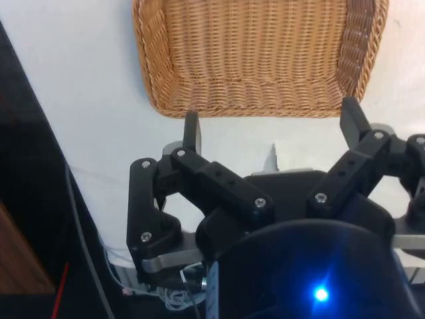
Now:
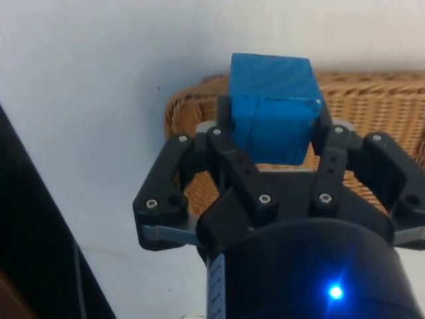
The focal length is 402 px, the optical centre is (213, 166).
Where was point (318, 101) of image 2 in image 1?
out of view
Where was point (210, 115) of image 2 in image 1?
[171, 19]
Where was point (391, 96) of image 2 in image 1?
out of view
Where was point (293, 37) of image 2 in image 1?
out of view
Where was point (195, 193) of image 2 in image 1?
[161, 90]
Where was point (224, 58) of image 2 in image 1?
out of view
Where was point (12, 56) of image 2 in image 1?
out of view
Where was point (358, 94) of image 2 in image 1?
out of view
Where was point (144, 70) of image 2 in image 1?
out of view
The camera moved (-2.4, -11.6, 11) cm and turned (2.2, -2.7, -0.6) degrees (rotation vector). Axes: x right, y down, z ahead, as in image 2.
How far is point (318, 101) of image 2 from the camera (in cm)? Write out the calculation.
Same point in image 1: out of view, so can't triangulate
Depth ≈ 18.9 cm
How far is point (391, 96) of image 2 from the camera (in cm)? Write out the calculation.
Same point in image 1: out of view, so can't triangulate
Depth ≈ 34.5 cm
